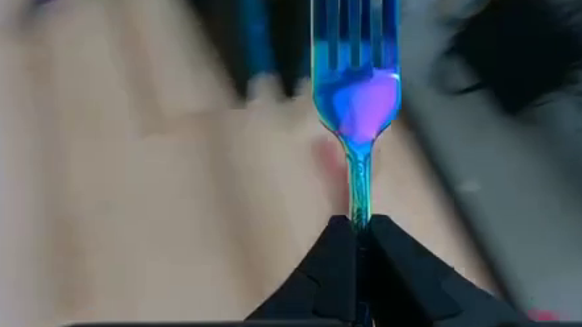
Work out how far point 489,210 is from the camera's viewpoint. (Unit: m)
Approximately 1.86 m.
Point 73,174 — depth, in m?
Approximately 0.34 m.
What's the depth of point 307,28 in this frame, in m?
Approximately 0.20 m.
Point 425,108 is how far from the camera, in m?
Approximately 2.07 m.
